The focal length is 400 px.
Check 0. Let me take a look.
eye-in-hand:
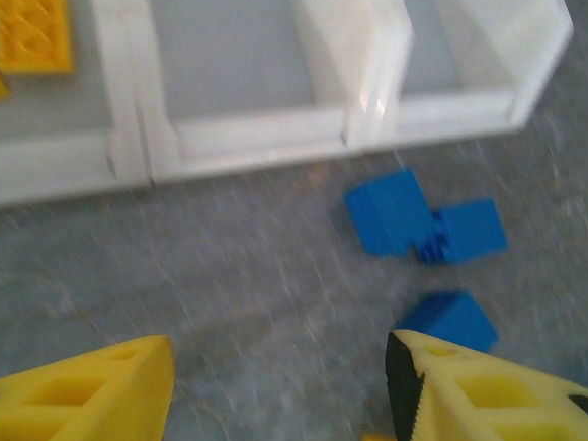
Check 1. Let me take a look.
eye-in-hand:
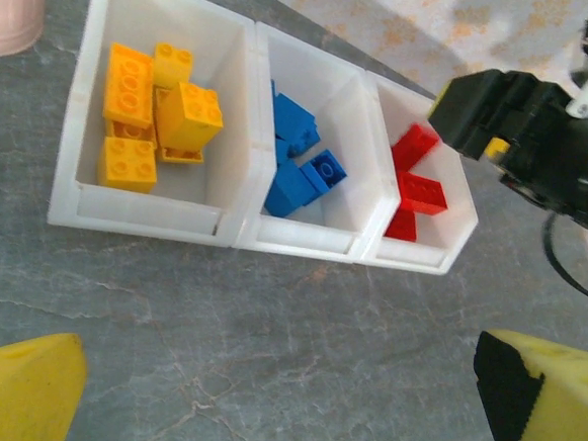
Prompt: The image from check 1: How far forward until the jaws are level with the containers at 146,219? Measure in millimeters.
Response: 157 mm

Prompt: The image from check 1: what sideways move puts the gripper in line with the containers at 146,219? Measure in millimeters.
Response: 85 mm left

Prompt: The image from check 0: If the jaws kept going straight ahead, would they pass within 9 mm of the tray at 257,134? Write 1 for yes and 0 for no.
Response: 0

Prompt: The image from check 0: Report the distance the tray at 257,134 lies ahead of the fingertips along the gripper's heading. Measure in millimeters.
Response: 125 mm

